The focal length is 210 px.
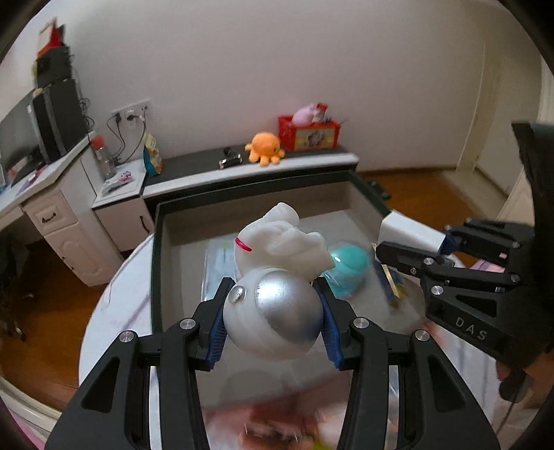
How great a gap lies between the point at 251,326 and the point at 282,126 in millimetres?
1249

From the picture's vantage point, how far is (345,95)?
1191 millimetres

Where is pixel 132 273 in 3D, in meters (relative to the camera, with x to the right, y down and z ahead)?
(-0.183, 0.061, 0.232)

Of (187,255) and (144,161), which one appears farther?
(144,161)

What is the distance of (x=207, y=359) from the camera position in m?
0.062

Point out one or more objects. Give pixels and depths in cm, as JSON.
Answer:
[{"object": "open green box", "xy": [158, 263], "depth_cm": 19.3}]

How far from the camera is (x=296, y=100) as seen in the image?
1.145 m

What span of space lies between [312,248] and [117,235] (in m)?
1.193

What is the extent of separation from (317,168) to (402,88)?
1.177m

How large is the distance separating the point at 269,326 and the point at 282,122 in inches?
49.01

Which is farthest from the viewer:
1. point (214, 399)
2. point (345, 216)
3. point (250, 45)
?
point (250, 45)

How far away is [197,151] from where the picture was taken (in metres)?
1.180

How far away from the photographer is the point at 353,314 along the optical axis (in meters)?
0.081

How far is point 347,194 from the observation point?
315 millimetres

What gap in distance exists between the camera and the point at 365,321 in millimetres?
74

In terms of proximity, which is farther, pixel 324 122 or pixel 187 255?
pixel 324 122

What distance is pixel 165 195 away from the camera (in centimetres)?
90.6

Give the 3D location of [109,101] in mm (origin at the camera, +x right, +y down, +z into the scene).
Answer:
(-893, -695, 757)
